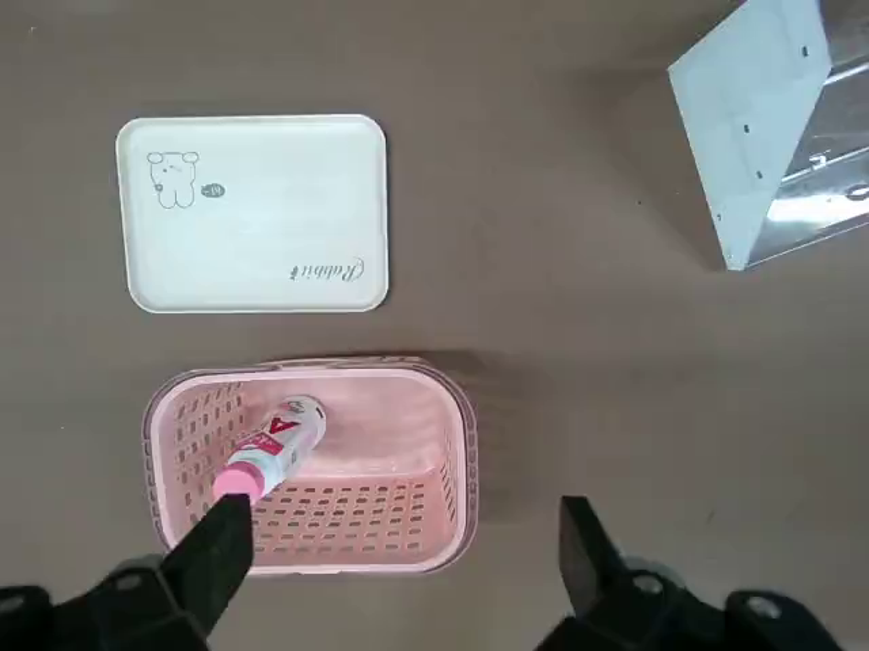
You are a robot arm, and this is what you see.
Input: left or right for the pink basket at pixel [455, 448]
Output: right
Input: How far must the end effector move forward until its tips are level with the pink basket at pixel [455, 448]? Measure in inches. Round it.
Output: about 12in
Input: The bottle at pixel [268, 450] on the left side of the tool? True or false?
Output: true
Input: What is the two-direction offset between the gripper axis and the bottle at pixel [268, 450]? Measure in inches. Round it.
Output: left by 6in / down by 4in
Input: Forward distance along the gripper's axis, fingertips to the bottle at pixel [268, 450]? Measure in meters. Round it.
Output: about 0.32m
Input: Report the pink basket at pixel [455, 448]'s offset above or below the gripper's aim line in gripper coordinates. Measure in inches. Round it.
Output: down by 4in
